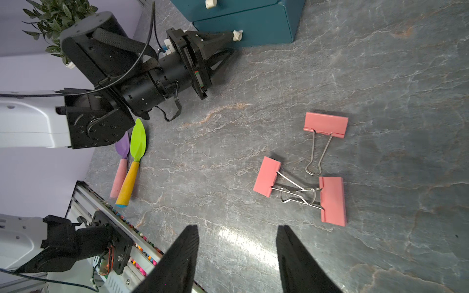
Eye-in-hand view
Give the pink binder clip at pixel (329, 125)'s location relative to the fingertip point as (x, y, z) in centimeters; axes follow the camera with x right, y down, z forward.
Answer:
(12.4, -7.2, 12.3)
